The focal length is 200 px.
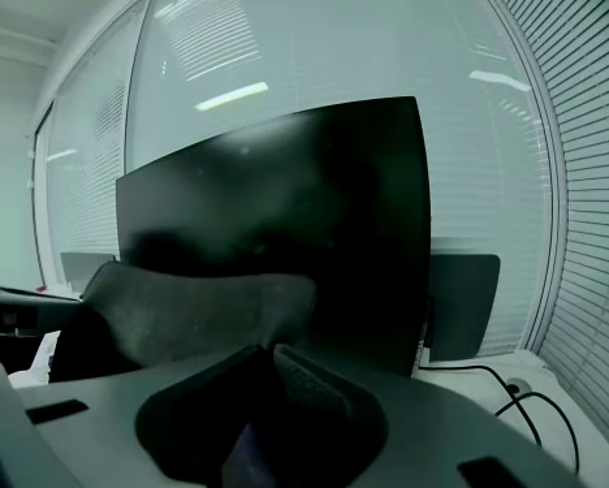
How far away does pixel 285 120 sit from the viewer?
0.746 ft

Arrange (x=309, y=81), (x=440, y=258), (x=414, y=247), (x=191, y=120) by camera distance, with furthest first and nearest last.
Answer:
1. (x=191, y=120)
2. (x=309, y=81)
3. (x=440, y=258)
4. (x=414, y=247)

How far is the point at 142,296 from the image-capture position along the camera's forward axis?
0.443 ft

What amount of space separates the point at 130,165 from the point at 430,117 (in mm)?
860

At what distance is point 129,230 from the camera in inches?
12.89

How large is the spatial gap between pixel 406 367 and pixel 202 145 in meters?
0.42

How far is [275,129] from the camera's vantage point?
23.2 centimetres

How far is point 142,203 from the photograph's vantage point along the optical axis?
0.31 m

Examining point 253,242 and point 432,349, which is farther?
point 432,349

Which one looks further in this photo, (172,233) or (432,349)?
(432,349)

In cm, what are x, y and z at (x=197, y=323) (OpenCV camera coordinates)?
(-8.1, 6.1, 12.9)

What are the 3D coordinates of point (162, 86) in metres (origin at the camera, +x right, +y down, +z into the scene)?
(-0.432, -0.526, 0.436)

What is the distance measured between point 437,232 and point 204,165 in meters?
0.44

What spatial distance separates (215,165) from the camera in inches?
10.13

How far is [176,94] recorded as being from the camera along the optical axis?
0.43m

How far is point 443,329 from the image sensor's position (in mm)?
348

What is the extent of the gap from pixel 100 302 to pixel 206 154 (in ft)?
0.80

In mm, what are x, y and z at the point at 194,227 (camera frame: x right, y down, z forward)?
(-171, -29, 276)

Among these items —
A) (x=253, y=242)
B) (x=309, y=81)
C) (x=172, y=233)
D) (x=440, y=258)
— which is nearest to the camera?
(x=253, y=242)

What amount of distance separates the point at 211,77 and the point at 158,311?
598 millimetres

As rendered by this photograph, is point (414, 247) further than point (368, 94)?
No

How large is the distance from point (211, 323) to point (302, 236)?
144mm

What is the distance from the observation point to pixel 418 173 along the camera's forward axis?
200mm
